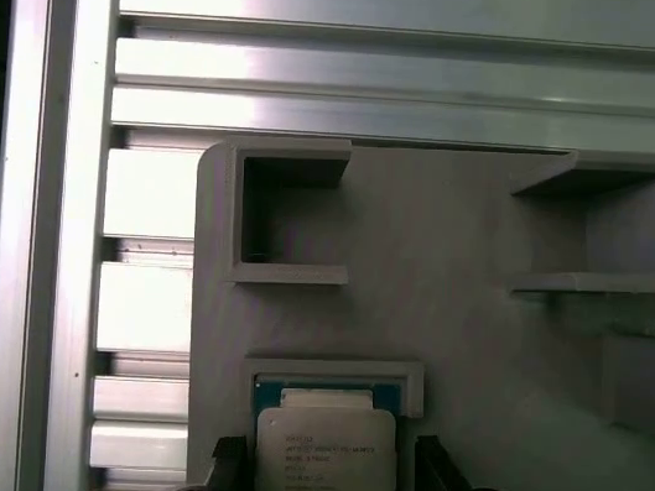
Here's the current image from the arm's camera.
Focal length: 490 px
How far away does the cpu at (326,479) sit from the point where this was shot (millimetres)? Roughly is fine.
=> Around 145 millimeters.
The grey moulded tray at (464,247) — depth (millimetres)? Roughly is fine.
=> Depth: 172 millimeters.
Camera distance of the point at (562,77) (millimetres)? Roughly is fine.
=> 187 millimeters from the camera.
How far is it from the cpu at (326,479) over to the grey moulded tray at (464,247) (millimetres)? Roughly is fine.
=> Approximately 88 millimeters.
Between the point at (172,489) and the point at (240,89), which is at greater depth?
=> The point at (240,89), I'd say.
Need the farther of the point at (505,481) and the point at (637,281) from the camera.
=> I think the point at (505,481).
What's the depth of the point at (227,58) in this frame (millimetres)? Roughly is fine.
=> 178 millimeters or so.
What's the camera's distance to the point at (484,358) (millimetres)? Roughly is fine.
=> Approximately 170 millimeters.
